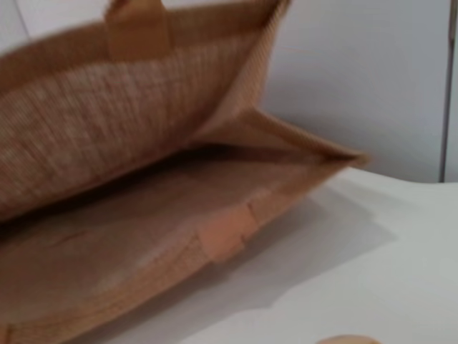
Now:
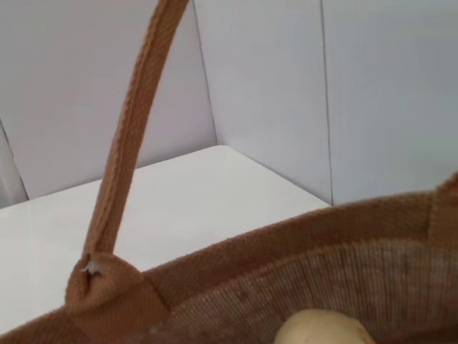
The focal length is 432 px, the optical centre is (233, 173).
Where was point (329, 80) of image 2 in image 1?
out of view
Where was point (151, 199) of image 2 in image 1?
out of view
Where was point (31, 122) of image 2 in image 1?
out of view
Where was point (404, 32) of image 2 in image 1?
out of view
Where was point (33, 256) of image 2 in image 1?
out of view
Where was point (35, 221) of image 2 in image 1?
out of view
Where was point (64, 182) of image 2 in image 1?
out of view
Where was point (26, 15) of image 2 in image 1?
out of view
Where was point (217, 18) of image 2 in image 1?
out of view
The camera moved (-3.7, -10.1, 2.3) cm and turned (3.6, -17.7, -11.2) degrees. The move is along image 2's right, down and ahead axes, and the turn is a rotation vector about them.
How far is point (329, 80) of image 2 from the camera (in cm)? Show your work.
In image 1: out of view, so can't triangulate
Depth ~ 55.2 cm
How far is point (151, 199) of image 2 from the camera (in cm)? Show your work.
In image 1: out of view, so can't triangulate
Depth ~ 73.9 cm
